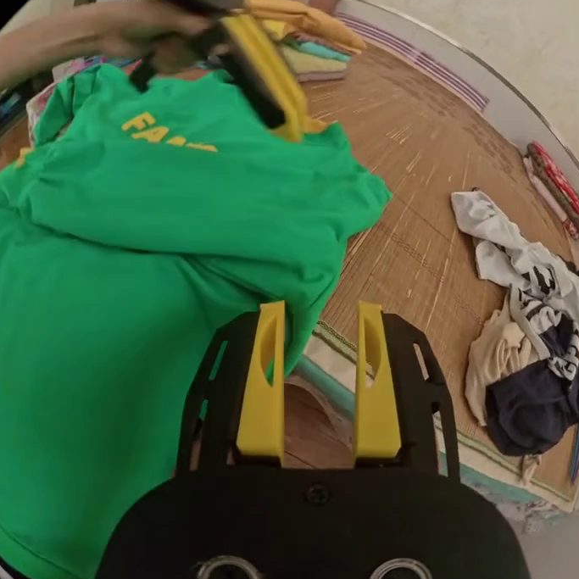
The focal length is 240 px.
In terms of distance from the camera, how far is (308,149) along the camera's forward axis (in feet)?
0.984

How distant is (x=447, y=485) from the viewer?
36 millimetres

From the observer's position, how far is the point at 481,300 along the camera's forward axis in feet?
1.001

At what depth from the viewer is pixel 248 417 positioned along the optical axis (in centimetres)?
6.5

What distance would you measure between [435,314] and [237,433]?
286 millimetres

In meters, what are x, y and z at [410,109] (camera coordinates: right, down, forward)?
(0.357, -0.569, 0.562)

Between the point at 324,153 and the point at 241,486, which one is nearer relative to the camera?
the point at 241,486

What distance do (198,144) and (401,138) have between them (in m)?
0.429

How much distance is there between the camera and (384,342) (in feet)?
0.281

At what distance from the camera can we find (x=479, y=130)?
79.4 cm

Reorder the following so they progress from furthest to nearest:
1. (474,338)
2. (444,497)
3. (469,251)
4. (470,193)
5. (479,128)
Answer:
(479,128), (470,193), (469,251), (474,338), (444,497)

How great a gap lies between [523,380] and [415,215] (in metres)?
0.295

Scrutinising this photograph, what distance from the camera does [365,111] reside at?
1.494 feet

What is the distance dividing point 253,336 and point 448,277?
322 mm

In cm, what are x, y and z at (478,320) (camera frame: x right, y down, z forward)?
(28.5, 4.2, 28.7)

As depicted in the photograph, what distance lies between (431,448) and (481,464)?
0.343 meters

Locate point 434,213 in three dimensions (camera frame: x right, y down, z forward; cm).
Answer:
(24.5, -13.6, 35.1)

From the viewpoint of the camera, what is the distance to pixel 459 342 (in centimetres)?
26.1

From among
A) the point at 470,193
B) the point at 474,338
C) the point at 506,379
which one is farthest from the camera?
the point at 470,193

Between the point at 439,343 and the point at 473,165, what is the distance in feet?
2.074

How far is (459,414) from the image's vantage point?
22.6 cm

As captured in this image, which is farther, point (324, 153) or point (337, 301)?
point (324, 153)

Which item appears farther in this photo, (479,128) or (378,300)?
(479,128)
